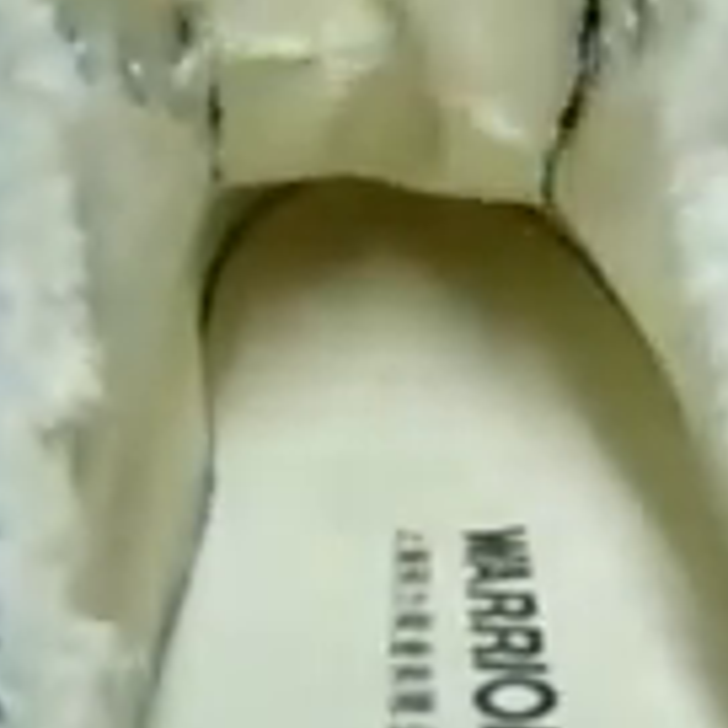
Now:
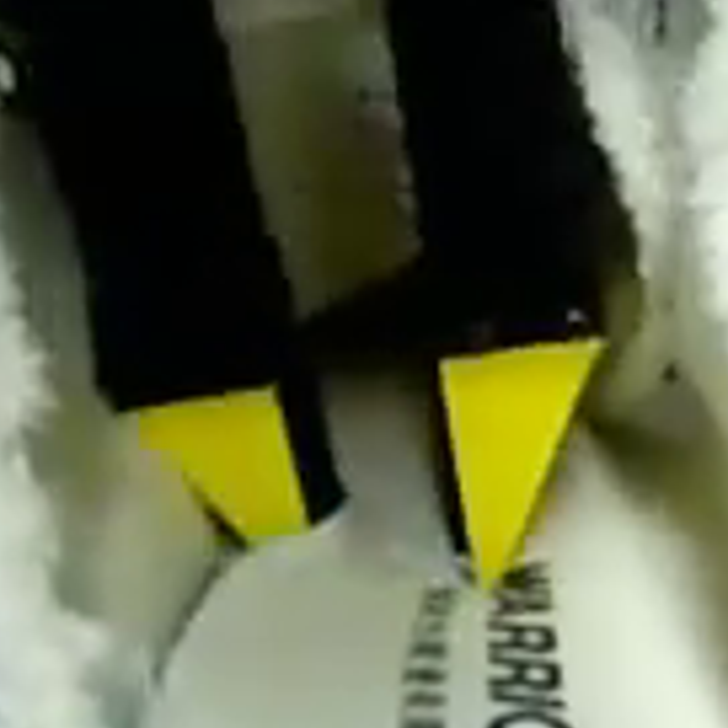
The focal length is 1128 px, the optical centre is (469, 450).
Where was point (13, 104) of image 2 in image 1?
moved
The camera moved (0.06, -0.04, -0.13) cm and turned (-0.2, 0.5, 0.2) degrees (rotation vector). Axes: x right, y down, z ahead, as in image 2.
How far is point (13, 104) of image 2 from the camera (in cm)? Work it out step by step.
Same point in image 1: it moved, so can't triangulate
Estimated depth ~ 12.0 cm
